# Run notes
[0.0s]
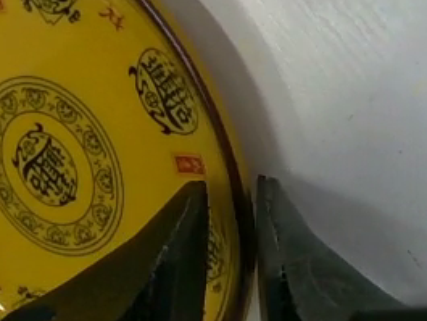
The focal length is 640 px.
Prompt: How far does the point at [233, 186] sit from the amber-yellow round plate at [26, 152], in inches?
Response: 2.6 in

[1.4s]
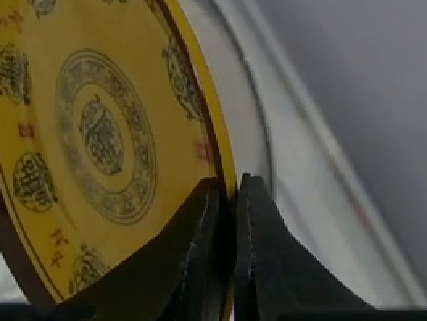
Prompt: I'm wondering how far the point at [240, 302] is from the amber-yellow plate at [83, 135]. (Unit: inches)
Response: 5.3 in

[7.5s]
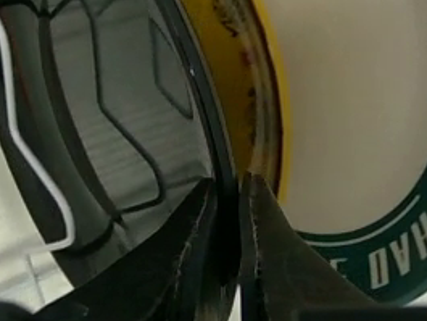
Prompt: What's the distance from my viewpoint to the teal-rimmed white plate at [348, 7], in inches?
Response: 7.8 in

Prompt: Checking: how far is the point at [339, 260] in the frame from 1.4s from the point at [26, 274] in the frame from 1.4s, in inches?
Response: 12.7 in

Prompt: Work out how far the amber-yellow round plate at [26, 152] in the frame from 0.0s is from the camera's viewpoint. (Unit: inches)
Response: 7.2 in

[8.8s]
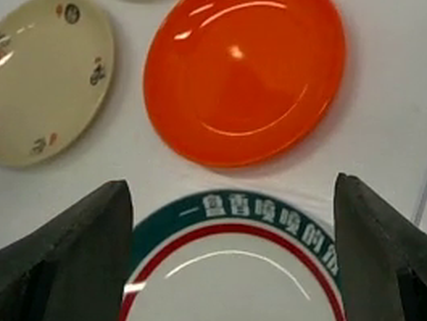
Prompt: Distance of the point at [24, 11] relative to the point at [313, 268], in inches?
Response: 13.3 in

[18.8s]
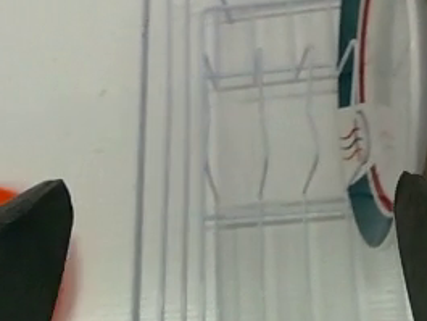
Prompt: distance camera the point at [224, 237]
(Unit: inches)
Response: 18.3 in

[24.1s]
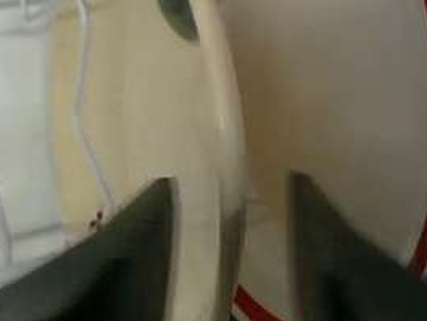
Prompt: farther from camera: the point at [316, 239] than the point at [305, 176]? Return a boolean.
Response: False

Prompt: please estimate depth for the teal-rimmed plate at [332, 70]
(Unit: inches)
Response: 6.2 in

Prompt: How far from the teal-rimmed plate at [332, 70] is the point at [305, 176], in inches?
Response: 1.2 in

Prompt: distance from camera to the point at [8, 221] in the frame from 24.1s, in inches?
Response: 10.8 in

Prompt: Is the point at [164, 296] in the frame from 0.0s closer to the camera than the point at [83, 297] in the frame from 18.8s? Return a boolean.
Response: True

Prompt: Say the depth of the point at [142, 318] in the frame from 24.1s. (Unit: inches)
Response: 4.6 in

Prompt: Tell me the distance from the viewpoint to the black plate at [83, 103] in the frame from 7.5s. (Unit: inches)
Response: 8.4 in

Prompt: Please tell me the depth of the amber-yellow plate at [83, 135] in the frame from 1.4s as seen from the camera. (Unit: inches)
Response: 8.1 in

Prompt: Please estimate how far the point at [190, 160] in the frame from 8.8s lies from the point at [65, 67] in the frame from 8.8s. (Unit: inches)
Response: 6.2 in

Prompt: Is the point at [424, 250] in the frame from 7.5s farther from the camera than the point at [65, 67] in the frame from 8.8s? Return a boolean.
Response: False

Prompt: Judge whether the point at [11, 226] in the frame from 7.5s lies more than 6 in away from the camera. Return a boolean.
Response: True

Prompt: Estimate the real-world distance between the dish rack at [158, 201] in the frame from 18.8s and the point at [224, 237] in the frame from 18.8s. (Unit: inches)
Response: 2.4 in

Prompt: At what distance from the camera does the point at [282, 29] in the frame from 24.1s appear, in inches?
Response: 6.8 in

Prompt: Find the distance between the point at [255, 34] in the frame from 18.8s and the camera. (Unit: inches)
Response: 20.2 in

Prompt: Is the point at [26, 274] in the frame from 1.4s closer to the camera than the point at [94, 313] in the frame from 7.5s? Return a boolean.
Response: False

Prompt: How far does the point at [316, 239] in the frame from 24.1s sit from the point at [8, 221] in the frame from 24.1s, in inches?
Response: 7.8 in

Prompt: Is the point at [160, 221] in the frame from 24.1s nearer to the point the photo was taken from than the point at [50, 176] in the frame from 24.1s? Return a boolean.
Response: True

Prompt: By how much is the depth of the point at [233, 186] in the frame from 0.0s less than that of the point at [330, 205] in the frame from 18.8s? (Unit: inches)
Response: 12.0 in

